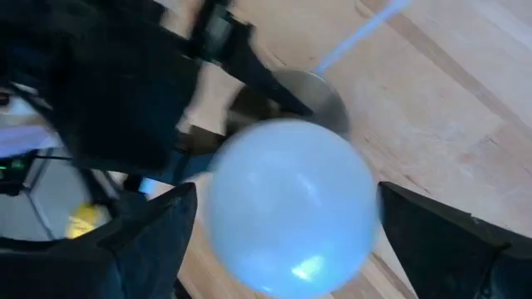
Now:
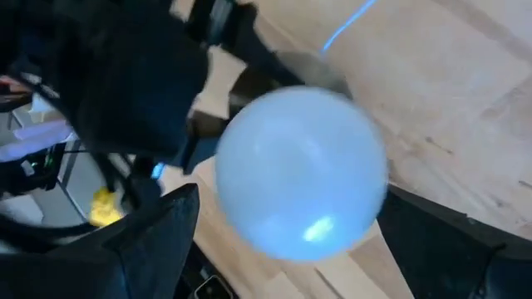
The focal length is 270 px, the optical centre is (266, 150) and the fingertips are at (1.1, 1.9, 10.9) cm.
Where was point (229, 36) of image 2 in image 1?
[226, 54]
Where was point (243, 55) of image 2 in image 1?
[239, 74]
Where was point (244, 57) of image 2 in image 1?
[240, 77]
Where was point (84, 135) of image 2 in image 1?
[69, 144]
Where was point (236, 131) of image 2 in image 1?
[229, 159]
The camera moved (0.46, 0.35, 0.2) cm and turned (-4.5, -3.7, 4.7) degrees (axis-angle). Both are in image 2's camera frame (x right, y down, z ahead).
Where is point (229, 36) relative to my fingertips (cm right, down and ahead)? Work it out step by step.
Match in image 1: (226, 54)
Lens distortion: small
Without the rotation = (226, 54) rotated by (4.5, 3.7, -4.7) degrees = (234, 33)
Disparity in x = 234 - 229 = 5 px, too small to triangulate
Depth by eye ≈ 14.7 cm
Right of the camera = (x - centre x) * depth / focal length = (229 - 266) * 14.7 / 270 = -2.0 cm
Down from the camera = (y - centre y) * depth / focal length = (36 - 150) * 14.7 / 270 = -6.2 cm
From the fingertips = (right, down, depth) - fingertips = (-2.0, -6.2, 14.7) - (1.1, 1.9, 10.9) = (-3.1, -8.1, 3.8) cm
Between the fingers? no
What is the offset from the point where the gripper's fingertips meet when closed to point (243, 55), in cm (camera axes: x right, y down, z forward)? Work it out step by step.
Match in image 1: (239, 74)
Lens distortion: small
Without the rotation = (239, 74) rotated by (4.5, 3.7, -4.7) degrees = (249, 53)
Disparity in x = 249 - 243 = 6 px, too small to triangulate
Depth by eye ≈ 14.9 cm
Right of the camera = (x - centre x) * depth / focal length = (243 - 266) * 14.9 / 270 = -1.3 cm
Down from the camera = (y - centre y) * depth / focal length = (55 - 150) * 14.9 / 270 = -5.2 cm
From the fingertips = (right, down, depth) - fingertips = (-1.3, -5.2, 14.9) - (1.1, 1.9, 10.9) = (-2.4, -7.1, 4.0) cm
Between the fingers? no
